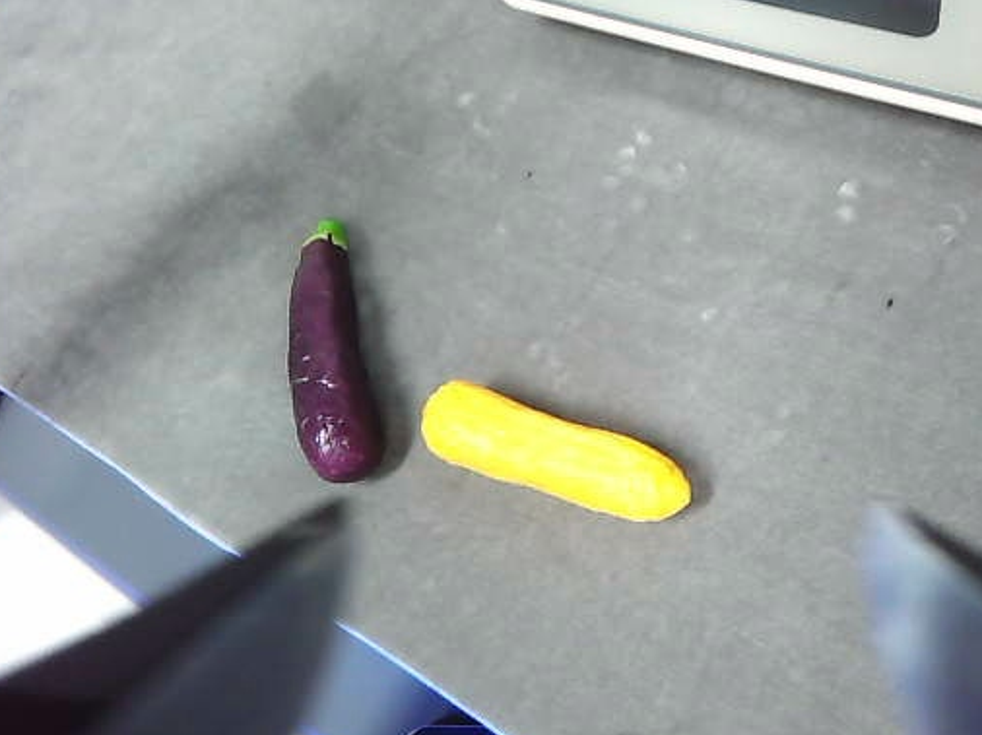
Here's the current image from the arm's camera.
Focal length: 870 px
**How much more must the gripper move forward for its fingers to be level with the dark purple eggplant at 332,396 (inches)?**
10.8 in.

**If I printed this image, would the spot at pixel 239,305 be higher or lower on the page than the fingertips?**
Higher.

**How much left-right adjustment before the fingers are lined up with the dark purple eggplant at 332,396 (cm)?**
Left 13.6 cm.

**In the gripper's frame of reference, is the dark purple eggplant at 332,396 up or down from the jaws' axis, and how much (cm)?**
Down 10.3 cm.

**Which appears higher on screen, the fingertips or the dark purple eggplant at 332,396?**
The dark purple eggplant at 332,396.

